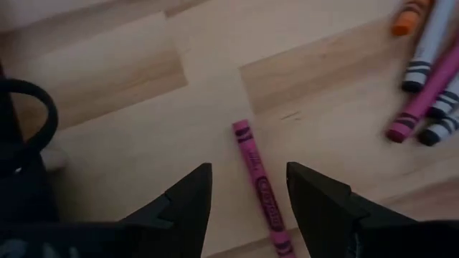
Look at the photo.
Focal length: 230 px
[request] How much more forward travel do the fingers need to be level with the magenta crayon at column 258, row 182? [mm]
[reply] 11 mm
